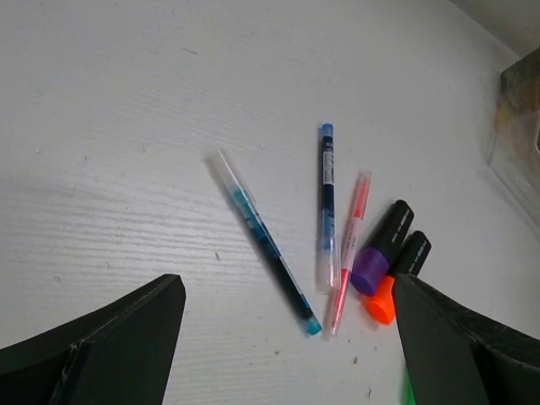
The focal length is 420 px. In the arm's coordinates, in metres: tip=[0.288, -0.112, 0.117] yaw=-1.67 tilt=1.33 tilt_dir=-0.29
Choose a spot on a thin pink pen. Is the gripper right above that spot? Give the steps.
Thin pink pen: at (360, 193)
Where the gripper would land: (171, 325)
Gap right in the picture: about 0.150 m
Gap up in the picture: about 0.126 m
Picture right, in the arm's axes = (cos(yaw), sin(yaw)) = (cos(-1.67), sin(-1.67)) = (-0.099, -0.995)
Picture up, in the arm's axes = (-sin(yaw), cos(yaw)) = (0.995, -0.099)
Move = gap right * picture right + gap up * picture up = 0.150 * (-0.099, -0.995) + 0.126 * (0.995, -0.099) = (0.111, -0.162) m
Goal = tip + move = (0.288, -0.112) + (0.111, -0.162) = (0.399, -0.274) m
Length of the move = sqrt(0.111^2 + (-0.162)^2) = 0.196 m
Lined up (within 0.02 m)? 0.196 >= 0.02, so no
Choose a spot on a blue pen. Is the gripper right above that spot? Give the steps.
Blue pen: at (220, 160)
Where the gripper would land: (171, 325)
Gap right in the picture: about 0.020 m
Gap up in the picture: about 0.113 m
Picture right, in the arm's axes = (cos(yaw), sin(yaw)) = (cos(-1.67), sin(-1.67)) = (-0.099, -0.995)
Picture up, in the arm's axes = (-sin(yaw), cos(yaw)) = (0.995, -0.099)
Move = gap right * picture right + gap up * picture up = 0.020 * (-0.099, -0.995) + 0.113 * (0.995, -0.099) = (0.110, -0.031) m
Goal = tip + move = (0.288, -0.112) + (0.110, -0.031) = (0.398, -0.143) m
Length of the move = sqrt(0.110^2 + (-0.031)^2) = 0.114 m
Lined up (within 0.02 m)? 0.114 >= 0.02, so no
